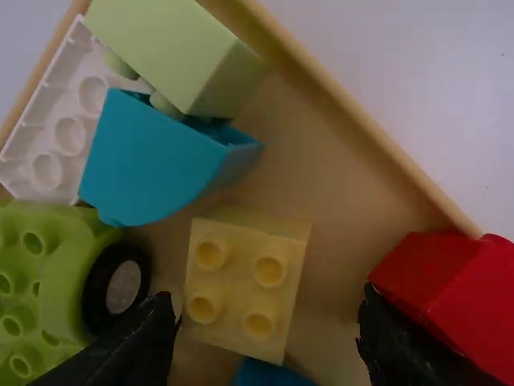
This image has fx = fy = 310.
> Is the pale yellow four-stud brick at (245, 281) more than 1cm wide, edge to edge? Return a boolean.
true
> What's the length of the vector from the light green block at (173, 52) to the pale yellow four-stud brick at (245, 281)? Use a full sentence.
Taking depth into account, the light green block at (173, 52) and the pale yellow four-stud brick at (245, 281) are 5.9cm apart.
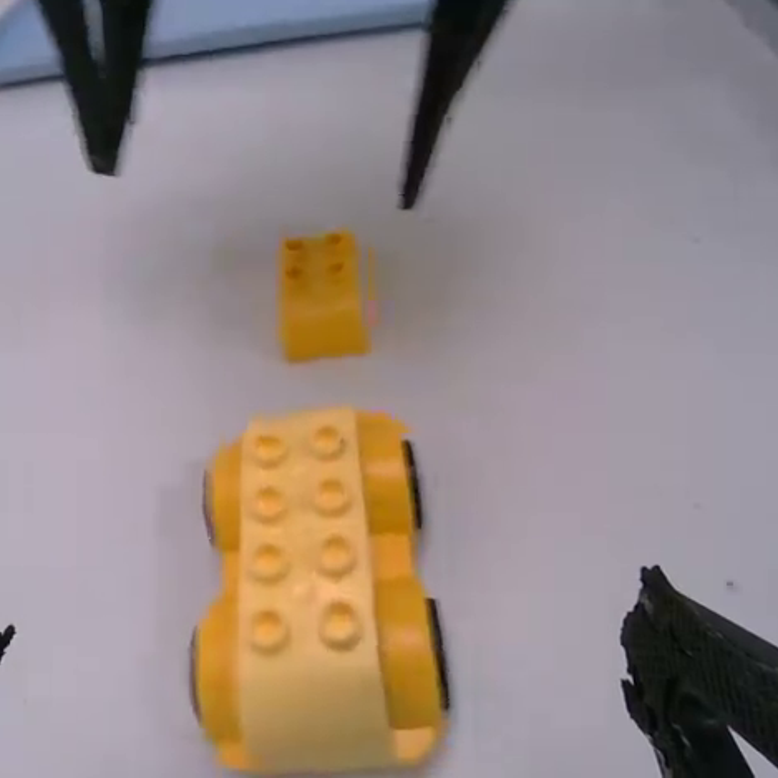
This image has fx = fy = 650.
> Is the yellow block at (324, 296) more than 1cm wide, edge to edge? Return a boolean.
true
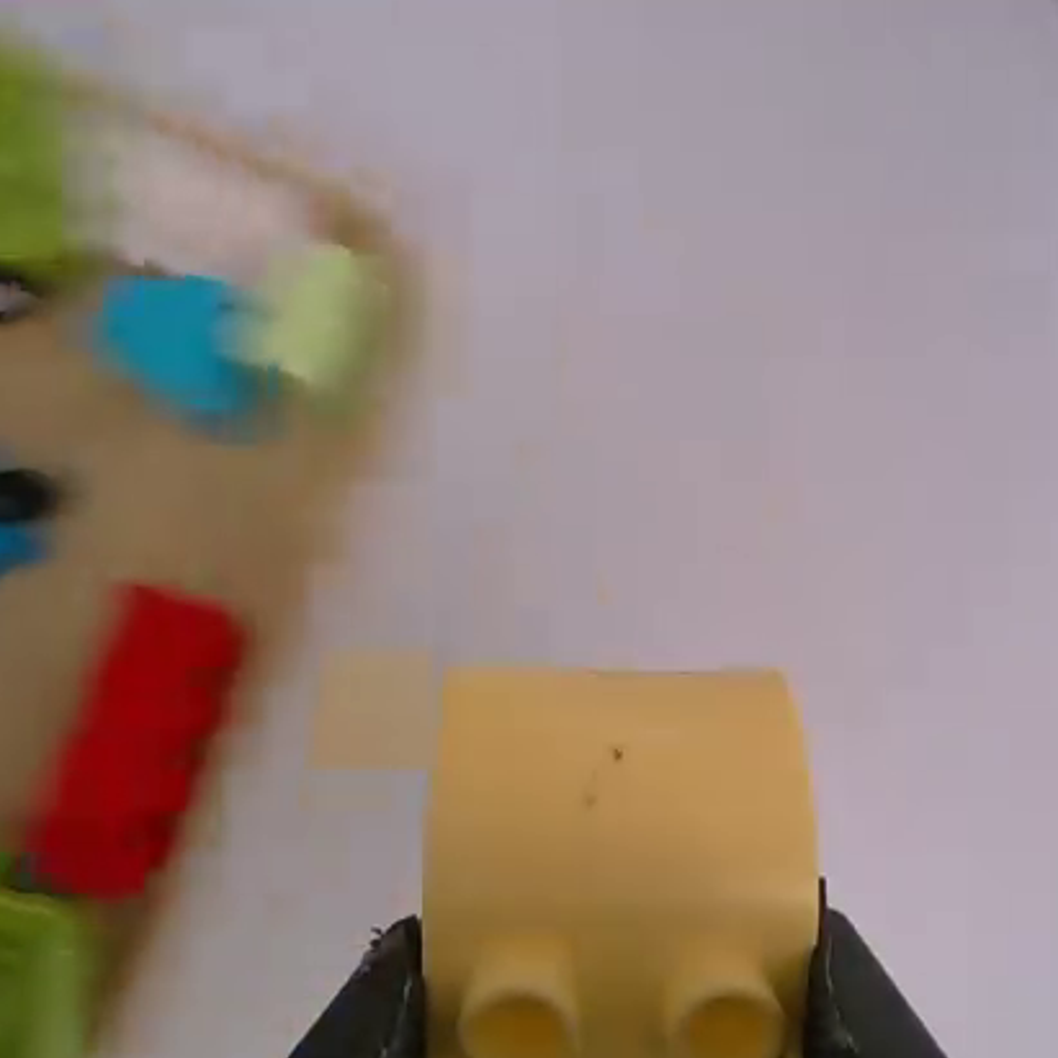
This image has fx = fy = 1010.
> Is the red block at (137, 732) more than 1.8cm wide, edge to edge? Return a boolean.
true
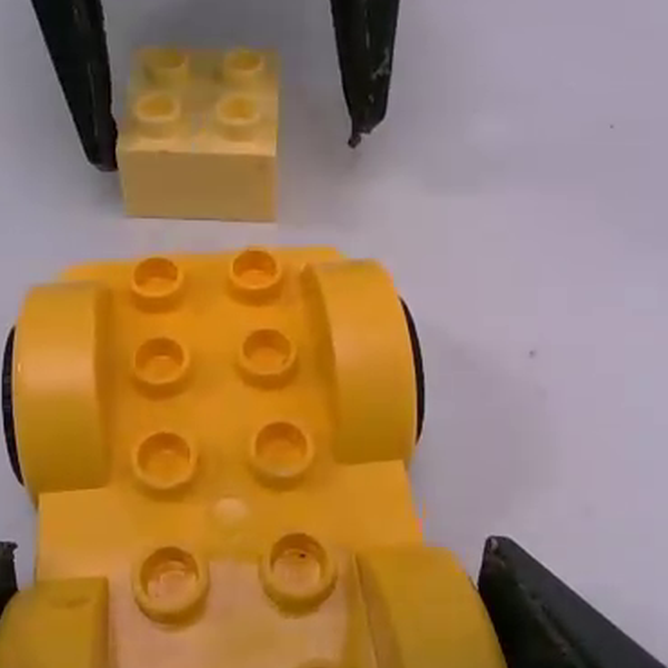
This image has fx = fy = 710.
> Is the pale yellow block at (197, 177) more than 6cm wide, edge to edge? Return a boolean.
false
